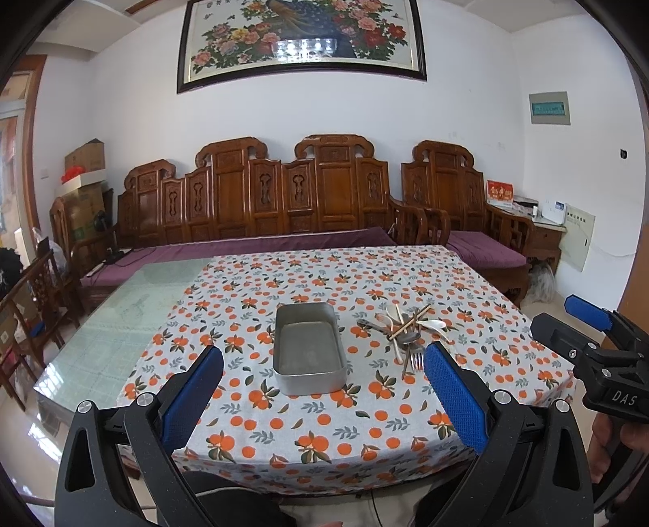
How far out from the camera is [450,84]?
4.261 feet

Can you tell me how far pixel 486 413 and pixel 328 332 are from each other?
0.485 meters

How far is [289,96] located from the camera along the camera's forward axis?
1.354m

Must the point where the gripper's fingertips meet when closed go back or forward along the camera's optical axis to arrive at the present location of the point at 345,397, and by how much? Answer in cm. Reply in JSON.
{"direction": "forward", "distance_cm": 25.4}

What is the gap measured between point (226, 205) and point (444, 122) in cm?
169.7

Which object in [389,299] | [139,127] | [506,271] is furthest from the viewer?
[139,127]

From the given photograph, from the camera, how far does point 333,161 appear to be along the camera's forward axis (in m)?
1.521

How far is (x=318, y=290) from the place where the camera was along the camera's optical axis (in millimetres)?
707

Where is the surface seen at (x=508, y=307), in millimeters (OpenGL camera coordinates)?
(536, -93, -576)

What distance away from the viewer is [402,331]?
1.699 feet

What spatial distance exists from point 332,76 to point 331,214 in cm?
100.1

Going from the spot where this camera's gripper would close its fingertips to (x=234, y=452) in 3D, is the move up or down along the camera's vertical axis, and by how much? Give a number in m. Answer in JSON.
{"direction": "down", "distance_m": 0.225}

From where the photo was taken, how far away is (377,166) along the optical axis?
1536 mm

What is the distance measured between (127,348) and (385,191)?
5.301ft

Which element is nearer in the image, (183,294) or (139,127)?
(183,294)

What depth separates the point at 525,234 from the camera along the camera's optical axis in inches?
46.57

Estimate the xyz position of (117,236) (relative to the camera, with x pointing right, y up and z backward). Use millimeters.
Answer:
(-1701, 321, -1514)

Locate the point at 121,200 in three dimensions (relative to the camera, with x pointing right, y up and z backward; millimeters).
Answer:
(-1655, 617, -1470)

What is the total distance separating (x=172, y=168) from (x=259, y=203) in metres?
0.761

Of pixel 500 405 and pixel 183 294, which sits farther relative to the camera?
pixel 183 294

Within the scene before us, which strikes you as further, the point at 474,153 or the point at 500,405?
the point at 474,153

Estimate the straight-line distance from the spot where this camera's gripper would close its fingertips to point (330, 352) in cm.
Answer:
37.2

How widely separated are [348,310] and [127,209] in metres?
1.961

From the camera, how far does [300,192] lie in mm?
1557

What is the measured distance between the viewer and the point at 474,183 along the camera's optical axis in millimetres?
1554

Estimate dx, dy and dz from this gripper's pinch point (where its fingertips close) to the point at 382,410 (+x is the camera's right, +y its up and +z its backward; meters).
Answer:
(0.094, -0.182, -0.223)

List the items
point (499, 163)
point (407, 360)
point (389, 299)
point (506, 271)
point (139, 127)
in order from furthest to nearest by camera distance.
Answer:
point (499, 163)
point (139, 127)
point (506, 271)
point (389, 299)
point (407, 360)
